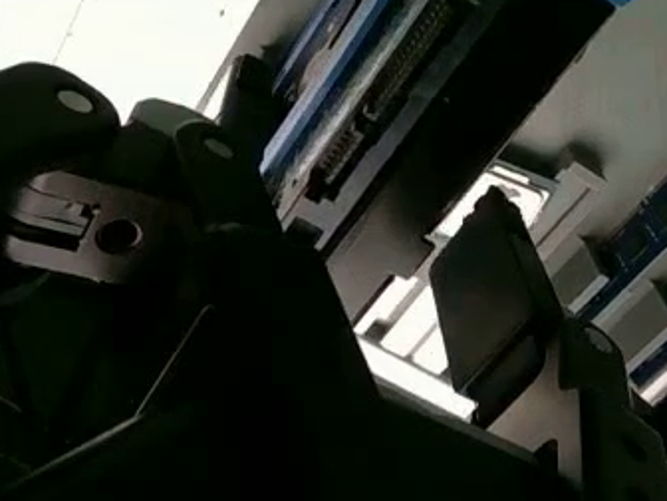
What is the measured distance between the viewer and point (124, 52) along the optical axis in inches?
10.76

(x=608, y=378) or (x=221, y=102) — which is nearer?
(x=608, y=378)

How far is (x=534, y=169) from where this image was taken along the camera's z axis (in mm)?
284

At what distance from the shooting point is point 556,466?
0.318 ft

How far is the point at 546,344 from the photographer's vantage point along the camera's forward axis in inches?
4.85

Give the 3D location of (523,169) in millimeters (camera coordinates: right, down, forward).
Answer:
(66, -28, 276)

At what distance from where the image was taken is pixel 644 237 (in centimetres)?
28.1

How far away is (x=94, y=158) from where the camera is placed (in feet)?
0.34

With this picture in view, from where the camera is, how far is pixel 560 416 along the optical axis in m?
0.10

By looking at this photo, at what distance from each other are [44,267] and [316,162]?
0.150 feet

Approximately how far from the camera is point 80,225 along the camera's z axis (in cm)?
10.6

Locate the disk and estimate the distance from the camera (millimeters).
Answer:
(433, 46), 115 millimeters

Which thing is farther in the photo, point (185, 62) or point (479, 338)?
point (185, 62)

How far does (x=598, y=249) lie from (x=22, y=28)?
0.22 m

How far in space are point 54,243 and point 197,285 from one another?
2.4 centimetres

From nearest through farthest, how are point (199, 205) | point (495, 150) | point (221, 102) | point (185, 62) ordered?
point (199, 205)
point (495, 150)
point (221, 102)
point (185, 62)

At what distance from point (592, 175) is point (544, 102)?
1.20 inches

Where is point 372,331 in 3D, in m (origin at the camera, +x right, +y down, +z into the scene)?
(0.016, 0.034, 0.336)
